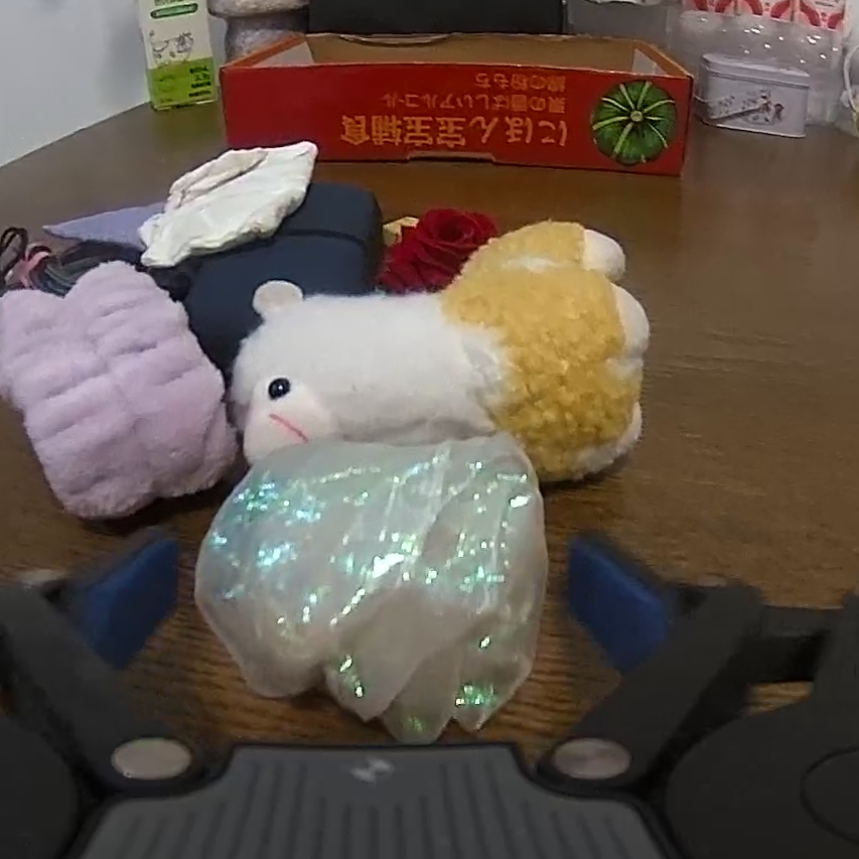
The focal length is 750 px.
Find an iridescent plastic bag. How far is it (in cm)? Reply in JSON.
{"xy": [381, 575], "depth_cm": 11.8}
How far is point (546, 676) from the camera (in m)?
0.156
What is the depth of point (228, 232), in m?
0.286
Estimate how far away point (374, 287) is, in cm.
29.0
